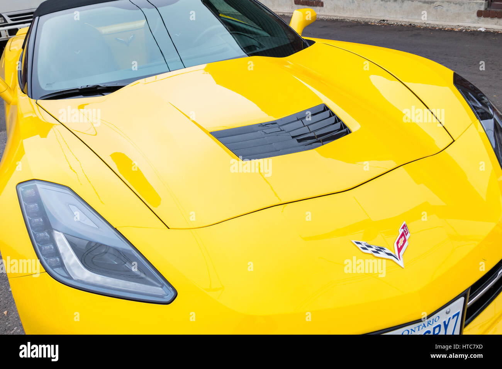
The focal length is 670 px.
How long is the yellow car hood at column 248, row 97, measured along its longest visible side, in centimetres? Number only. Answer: 164.1
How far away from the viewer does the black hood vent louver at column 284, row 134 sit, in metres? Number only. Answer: 2.689
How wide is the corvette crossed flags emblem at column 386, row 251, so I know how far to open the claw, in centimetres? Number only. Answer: 15.1
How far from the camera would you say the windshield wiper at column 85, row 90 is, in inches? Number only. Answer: 123.2
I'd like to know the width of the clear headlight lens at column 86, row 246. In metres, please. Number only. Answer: 0.257
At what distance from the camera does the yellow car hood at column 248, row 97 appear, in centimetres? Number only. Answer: 288.4
